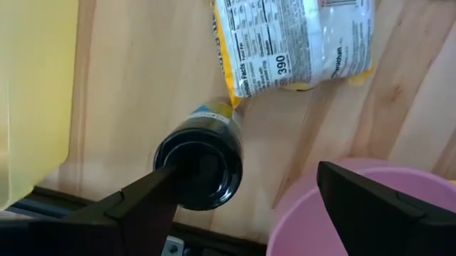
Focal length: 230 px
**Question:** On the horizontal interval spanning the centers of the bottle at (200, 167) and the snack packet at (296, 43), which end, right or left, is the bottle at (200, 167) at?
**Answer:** left

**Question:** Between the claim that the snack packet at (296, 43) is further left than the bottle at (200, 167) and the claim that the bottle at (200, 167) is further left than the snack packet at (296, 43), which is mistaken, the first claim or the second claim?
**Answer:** the first claim

